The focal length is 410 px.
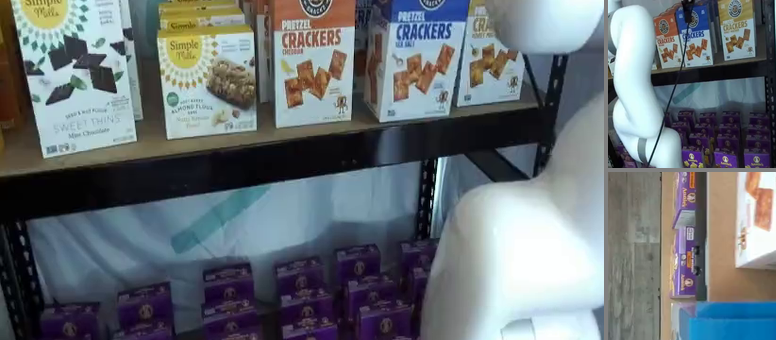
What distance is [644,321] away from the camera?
1.030 metres

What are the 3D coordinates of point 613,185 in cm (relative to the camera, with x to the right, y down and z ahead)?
(-20.2, -18.1, 106.6)

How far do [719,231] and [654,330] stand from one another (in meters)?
0.725

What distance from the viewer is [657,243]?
106.1 centimetres

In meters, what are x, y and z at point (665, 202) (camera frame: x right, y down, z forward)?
(-0.066, -0.132, 1.018)

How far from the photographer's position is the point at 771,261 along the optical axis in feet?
0.945

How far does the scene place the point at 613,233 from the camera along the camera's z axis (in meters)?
1.049

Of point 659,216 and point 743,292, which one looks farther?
point 659,216

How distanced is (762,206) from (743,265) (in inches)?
2.56

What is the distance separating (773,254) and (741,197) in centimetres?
8.2

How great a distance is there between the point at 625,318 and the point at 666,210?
0.290 metres

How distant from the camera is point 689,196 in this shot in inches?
32.05

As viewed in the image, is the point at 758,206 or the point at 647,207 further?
the point at 647,207

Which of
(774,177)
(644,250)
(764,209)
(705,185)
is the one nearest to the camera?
(774,177)

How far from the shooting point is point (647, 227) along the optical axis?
3.489ft

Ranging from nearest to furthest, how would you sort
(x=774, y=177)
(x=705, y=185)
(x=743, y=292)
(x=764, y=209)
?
(x=774, y=177), (x=764, y=209), (x=743, y=292), (x=705, y=185)

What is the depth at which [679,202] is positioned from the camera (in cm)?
83.0

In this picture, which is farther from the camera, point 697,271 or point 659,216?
point 659,216

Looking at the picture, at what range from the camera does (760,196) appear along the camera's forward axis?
10.83 inches

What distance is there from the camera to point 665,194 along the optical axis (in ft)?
3.351

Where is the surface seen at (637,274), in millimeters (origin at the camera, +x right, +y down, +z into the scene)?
(-140, 48, 1044)

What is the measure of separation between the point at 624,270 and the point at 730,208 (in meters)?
0.725
